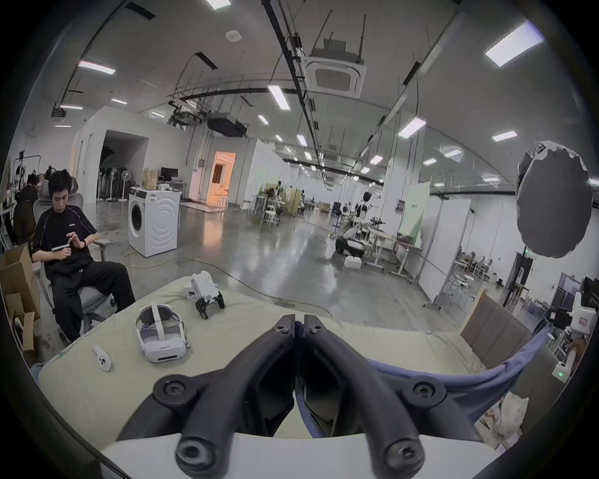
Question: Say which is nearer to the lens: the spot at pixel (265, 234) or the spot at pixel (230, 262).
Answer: the spot at pixel (230, 262)

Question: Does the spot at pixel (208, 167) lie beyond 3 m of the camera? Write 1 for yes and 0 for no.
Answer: 1

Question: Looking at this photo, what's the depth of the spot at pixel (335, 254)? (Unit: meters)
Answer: around 3.99 m

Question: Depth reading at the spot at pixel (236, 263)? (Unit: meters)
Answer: around 2.36 m

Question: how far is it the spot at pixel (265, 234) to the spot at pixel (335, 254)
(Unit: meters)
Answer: around 1.72 m

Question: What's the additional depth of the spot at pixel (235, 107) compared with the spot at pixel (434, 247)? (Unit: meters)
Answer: around 2.51 m

